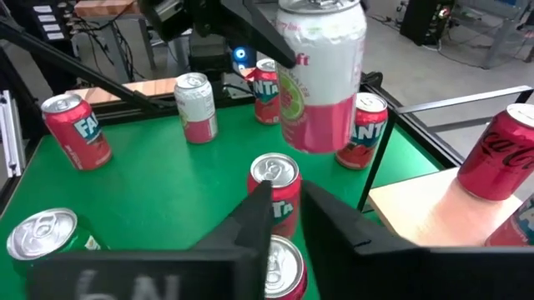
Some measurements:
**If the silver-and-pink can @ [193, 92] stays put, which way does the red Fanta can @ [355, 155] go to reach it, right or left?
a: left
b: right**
a: left

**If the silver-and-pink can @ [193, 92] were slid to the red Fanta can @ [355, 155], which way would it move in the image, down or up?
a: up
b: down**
b: down

